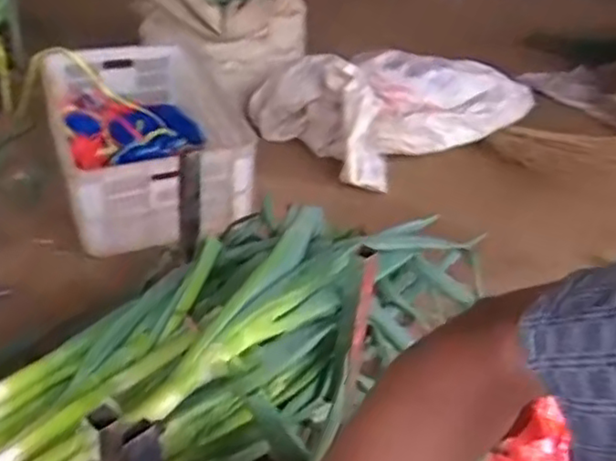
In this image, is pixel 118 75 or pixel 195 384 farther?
pixel 118 75

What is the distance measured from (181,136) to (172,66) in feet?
0.723

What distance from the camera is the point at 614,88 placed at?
2599 millimetres

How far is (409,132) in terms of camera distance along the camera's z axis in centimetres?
185.5

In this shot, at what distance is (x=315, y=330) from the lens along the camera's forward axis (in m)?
0.816

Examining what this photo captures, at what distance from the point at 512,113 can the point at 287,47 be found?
27.69 inches

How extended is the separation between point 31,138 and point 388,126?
3.191 feet

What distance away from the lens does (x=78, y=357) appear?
849 millimetres

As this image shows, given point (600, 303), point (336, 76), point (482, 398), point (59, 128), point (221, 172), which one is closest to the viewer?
point (600, 303)

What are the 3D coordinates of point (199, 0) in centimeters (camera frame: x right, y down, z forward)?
(-29.4, -62.3, 181.1)

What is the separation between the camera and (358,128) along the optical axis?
1.787 m

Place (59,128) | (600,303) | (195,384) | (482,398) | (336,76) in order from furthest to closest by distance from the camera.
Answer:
(336,76), (59,128), (195,384), (482,398), (600,303)

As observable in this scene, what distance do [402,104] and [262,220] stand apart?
33.97 inches

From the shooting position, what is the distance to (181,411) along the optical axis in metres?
0.699

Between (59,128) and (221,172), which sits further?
(59,128)

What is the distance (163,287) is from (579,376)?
58.7cm

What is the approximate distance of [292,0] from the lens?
2063mm

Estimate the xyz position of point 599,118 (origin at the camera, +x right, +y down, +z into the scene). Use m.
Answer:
(1.098, -0.422, 2.570)

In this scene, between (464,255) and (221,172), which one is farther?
(221,172)

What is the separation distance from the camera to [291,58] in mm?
2093

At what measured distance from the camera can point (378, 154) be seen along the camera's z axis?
1.828 metres

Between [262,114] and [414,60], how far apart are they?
472 mm

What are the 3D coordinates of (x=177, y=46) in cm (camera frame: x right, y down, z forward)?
(-35.8, -50.4, 183.5)
